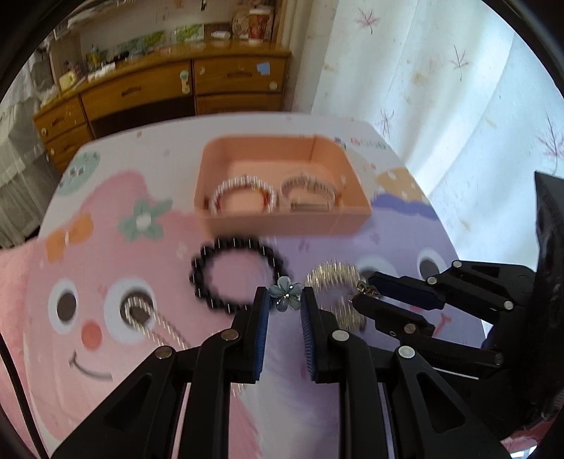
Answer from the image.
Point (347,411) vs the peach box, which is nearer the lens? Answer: point (347,411)
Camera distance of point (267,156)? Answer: 0.287 metres
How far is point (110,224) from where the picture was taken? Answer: 0.215 metres
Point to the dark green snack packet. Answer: no dark green snack packet visible
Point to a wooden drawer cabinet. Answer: (169,88)
